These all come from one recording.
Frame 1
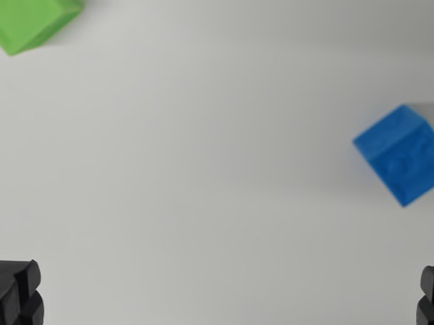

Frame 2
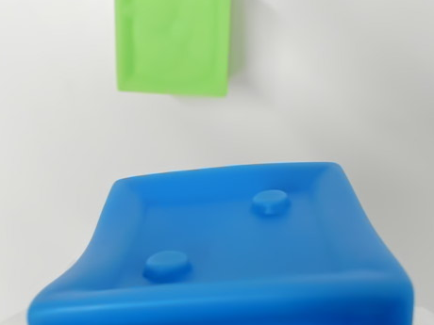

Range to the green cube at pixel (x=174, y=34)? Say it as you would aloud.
twenty-three centimetres
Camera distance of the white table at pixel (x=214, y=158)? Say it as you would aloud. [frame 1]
forty-three centimetres
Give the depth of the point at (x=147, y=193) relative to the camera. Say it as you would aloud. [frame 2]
eleven centimetres
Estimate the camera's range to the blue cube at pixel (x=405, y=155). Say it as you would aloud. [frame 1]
thirty-seven centimetres
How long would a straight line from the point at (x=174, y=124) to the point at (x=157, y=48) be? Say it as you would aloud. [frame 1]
seven centimetres
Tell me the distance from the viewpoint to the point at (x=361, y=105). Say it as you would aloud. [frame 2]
twenty-eight centimetres
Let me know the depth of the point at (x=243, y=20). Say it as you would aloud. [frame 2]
twenty-seven centimetres
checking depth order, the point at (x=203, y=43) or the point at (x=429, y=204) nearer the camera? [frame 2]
the point at (x=203, y=43)
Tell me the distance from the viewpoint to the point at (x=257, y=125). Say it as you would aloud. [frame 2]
twenty-nine centimetres
